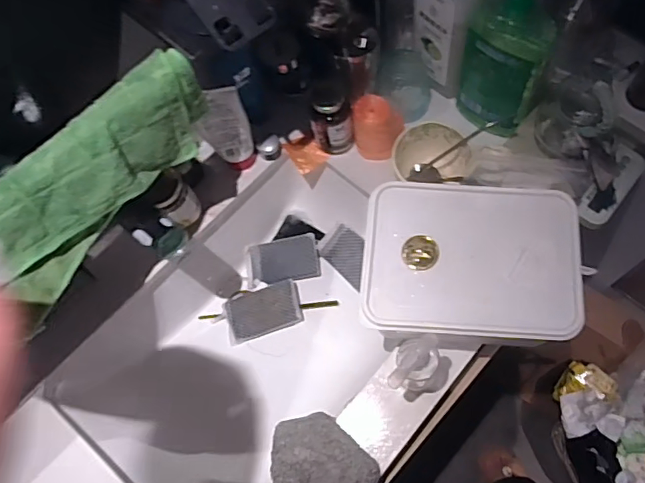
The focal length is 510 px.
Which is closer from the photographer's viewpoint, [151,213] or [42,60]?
[42,60]

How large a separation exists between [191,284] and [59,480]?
316 mm

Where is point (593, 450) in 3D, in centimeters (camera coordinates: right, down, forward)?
(57.2, 44.5, 99.6)

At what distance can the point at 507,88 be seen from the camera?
66.7 cm

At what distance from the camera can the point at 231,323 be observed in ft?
2.849

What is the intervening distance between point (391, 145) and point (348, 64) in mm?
131

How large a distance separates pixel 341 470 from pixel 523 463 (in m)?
0.881

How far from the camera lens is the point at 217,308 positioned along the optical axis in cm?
88.8

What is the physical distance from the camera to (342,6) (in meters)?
0.687

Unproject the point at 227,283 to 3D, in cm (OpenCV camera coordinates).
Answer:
(-15.6, 7.2, 91.2)

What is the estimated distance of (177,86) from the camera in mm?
575

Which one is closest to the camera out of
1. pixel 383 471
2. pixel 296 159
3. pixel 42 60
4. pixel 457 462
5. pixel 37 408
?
pixel 42 60

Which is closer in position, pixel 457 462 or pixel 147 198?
pixel 147 198

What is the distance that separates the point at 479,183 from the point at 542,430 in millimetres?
919

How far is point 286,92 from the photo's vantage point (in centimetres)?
83.3

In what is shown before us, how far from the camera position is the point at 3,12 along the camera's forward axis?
1.593 ft

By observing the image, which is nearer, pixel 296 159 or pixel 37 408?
pixel 37 408

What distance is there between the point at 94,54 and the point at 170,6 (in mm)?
95

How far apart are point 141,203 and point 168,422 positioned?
338mm

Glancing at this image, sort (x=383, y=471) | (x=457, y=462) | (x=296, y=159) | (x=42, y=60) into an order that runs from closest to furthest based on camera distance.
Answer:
(x=42, y=60)
(x=383, y=471)
(x=296, y=159)
(x=457, y=462)

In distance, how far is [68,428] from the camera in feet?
2.323

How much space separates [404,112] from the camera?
76.6 cm

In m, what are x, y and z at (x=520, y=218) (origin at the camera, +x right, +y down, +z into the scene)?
(0.238, -0.028, 0.584)
